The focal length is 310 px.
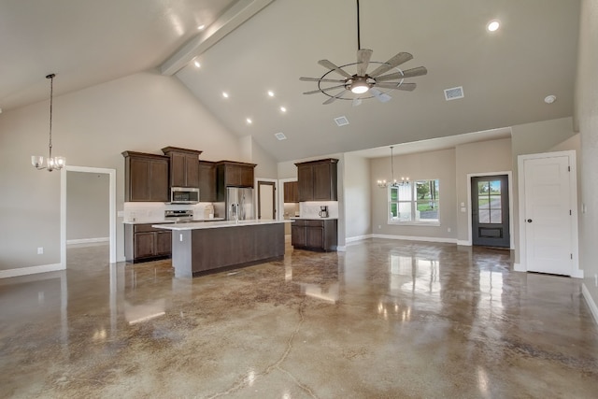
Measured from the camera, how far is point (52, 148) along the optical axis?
6.26 m

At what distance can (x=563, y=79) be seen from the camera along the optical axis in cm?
476

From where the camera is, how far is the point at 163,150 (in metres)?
7.69

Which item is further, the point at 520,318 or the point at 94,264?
the point at 94,264

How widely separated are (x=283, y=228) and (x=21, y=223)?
510 centimetres

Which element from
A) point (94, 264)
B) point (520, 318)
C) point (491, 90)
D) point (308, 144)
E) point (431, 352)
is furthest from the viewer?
point (308, 144)

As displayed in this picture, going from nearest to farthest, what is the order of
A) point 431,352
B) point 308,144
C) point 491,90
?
point 431,352, point 491,90, point 308,144

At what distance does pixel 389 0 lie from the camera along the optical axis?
4.39 meters

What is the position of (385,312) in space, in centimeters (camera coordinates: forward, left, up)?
(357, -100, -131)

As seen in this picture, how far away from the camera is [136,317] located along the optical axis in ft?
11.5

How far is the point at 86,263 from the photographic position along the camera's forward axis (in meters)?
6.91

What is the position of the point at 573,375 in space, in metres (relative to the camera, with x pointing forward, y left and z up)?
(2.28, -2.03, -1.30)

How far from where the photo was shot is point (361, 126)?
23.8 ft

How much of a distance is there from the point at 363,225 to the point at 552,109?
6504 mm

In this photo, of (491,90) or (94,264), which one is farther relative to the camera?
(94,264)

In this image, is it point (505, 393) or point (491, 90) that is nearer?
point (505, 393)

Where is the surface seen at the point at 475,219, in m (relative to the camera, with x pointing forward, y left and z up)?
(8.88, -5.08, -0.57)

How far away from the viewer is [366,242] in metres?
9.96

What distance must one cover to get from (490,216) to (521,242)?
330 centimetres

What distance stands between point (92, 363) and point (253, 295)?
6.83 ft

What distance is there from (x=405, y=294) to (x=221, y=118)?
7074 mm

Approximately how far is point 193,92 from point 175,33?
10.2ft

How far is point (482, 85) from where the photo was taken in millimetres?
5219
